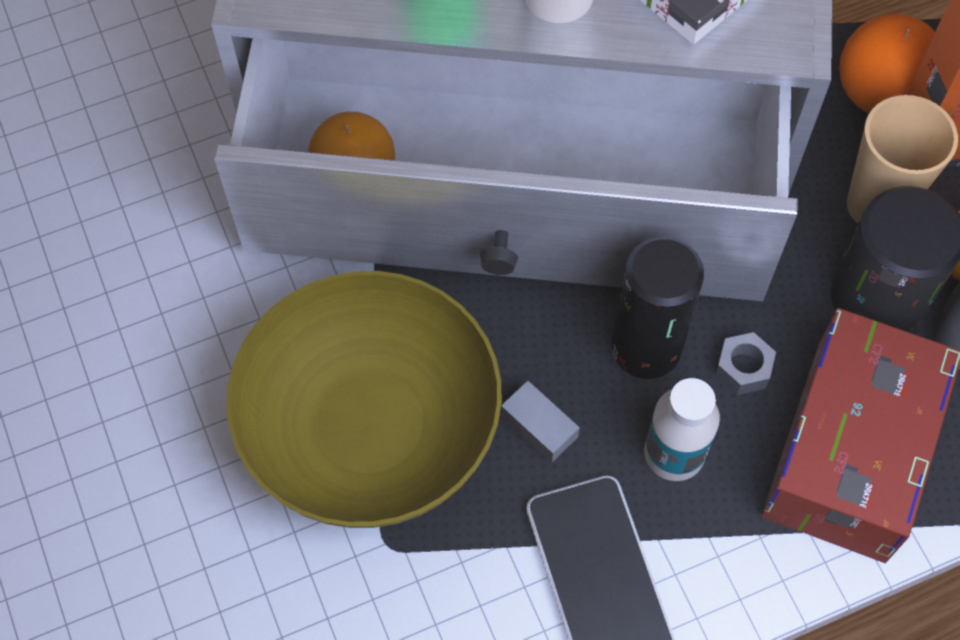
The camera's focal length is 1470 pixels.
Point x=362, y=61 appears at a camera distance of 117.1 cm.
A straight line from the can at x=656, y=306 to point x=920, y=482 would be 21.7 cm long.
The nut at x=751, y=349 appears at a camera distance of 110.5 cm.
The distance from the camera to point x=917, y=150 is 112.7 cm.
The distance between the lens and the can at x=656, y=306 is 99.1 cm.
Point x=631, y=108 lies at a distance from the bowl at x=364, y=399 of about 32.4 cm.
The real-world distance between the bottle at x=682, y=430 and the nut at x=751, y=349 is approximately 13.6 cm.
